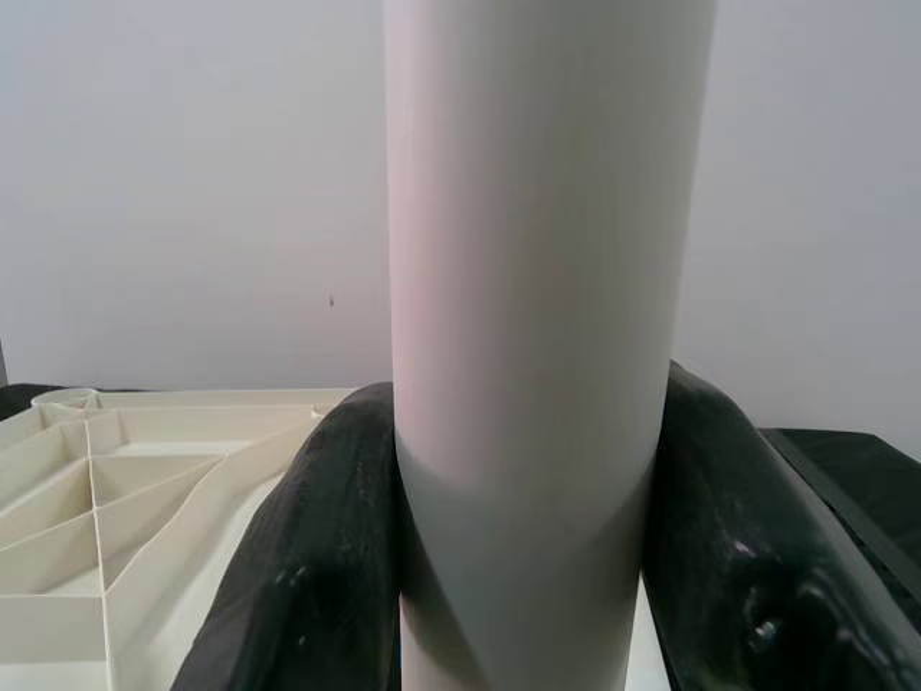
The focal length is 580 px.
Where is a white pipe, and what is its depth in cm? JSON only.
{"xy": [544, 115], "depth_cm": 5.5}
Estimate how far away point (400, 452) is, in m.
0.07
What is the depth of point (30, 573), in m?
0.32
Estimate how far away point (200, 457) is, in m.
0.45
